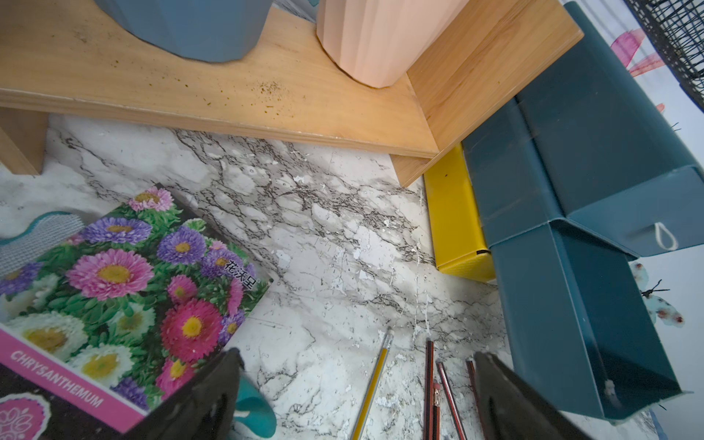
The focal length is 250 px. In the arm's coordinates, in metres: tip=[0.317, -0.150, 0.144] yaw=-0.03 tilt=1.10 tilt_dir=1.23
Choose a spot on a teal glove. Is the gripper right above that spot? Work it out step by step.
Teal glove: at (255, 411)
Going straight down, the gripper lands at: (268, 373)
Error right in the picture ~ -0.008 m
Error up in the picture ~ -0.021 m
Picture right, in the arm's axes = (cos(yaw), sin(yaw)) = (cos(-0.03), sin(-0.03)) = (1.000, -0.030)
Picture up, in the arm's axes = (-sin(yaw), cos(yaw)) = (0.030, 1.000)
Move = error right * picture right + error up * picture up = -0.008 * (1.000, -0.030) + (-0.021) * (0.030, 1.000) = (-0.009, -0.021) m
Goal = tip + move = (0.317, -0.150) + (-0.009, -0.021) = (0.308, -0.171) m
Distance to move = sqrt((-0.009)**2 + (-0.021)**2) = 0.023 m
Lined up (within 0.02 m)? 0.023 >= 0.02, so no
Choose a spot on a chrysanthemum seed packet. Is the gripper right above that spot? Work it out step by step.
Chrysanthemum seed packet: at (114, 289)
Going straight down, the gripper lands at: (268, 373)
Error right in the picture ~ -0.104 m
Error up in the picture ~ 0.039 m
Picture right, in the arm's axes = (cos(yaw), sin(yaw)) = (cos(-0.03), sin(-0.03)) = (1.000, -0.030)
Picture up, in the arm's axes = (-sin(yaw), cos(yaw)) = (0.030, 1.000)
Move = error right * picture right + error up * picture up = -0.104 * (1.000, -0.030) + 0.039 * (0.030, 1.000) = (-0.103, 0.042) m
Goal = tip + move = (0.317, -0.150) + (-0.103, 0.042) = (0.214, -0.108) m
Distance to move = sqrt((-0.103)**2 + 0.042**2) = 0.111 m
Lined up (within 0.02 m)? 0.111 >= 0.02, so no
